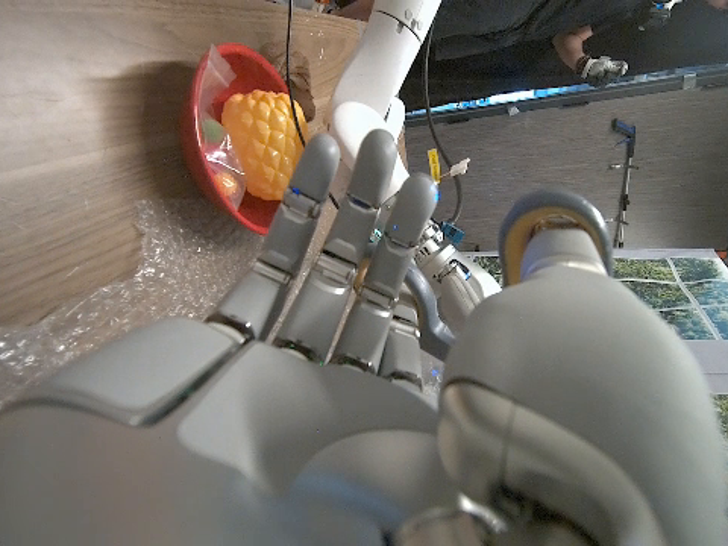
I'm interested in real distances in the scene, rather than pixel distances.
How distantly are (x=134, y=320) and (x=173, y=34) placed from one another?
232 mm

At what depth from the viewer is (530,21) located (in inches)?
57.73

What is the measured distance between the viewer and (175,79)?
32.4 centimetres

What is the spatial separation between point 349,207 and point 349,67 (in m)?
0.312

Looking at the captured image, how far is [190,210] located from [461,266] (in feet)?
0.854

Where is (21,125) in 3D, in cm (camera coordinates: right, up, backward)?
(-20.5, 8.2, -23.1)

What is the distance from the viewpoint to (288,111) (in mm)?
327

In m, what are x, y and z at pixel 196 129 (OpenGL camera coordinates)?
(-0.127, 0.101, -0.278)

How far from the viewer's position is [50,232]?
0.792ft

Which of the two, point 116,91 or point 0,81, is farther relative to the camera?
point 116,91

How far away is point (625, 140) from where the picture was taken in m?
1.661

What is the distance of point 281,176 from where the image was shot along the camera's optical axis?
0.336 meters

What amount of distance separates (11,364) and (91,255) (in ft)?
0.247

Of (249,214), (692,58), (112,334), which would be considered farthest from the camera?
(692,58)

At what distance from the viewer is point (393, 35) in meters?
0.361

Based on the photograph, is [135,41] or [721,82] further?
[721,82]

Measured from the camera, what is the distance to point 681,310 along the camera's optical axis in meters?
0.745

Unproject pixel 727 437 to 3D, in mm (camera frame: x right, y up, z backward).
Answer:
(599, -251, -488)

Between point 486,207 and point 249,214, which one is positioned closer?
point 249,214

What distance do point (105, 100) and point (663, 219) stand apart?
93.41 inches

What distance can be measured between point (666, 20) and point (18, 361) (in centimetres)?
220.8

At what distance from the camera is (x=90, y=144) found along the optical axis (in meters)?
0.263

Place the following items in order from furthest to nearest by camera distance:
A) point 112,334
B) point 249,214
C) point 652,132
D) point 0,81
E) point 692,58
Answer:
point 652,132 → point 692,58 → point 249,214 → point 112,334 → point 0,81
